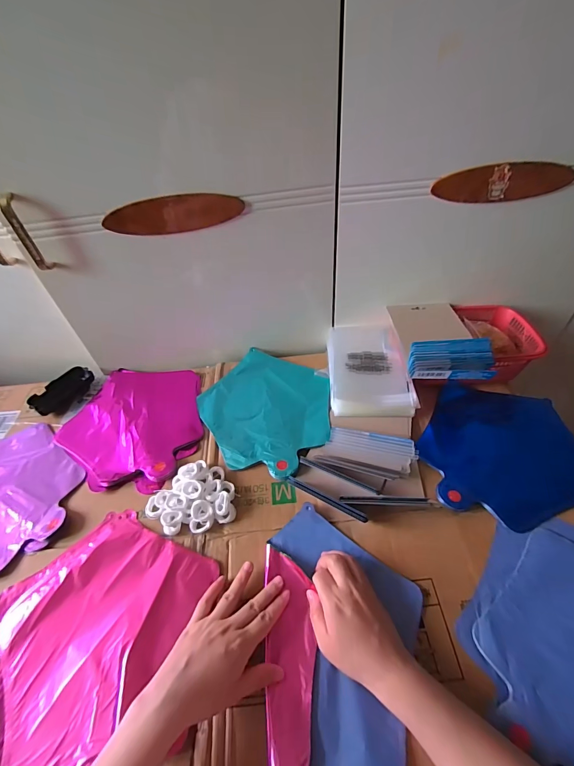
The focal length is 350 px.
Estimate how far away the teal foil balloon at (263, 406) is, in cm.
58.3
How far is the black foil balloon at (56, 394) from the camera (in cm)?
63.6
